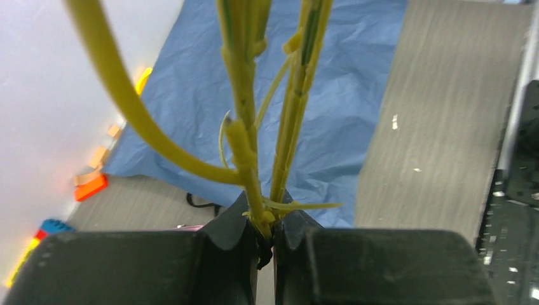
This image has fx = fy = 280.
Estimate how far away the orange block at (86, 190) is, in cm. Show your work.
Real size ≈ 8.0 cm
Opposite edges: (75, 197), (106, 179)
Size in the image = √((106 − 75)² + (197 − 179)²) = 36 px
Distance from the camera = focal length × real size ÷ size in the image = 280 × 8.0 ÷ 36 = 62.2 cm
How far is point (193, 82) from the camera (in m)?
0.62
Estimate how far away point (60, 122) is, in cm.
54.2
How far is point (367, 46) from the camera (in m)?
0.53
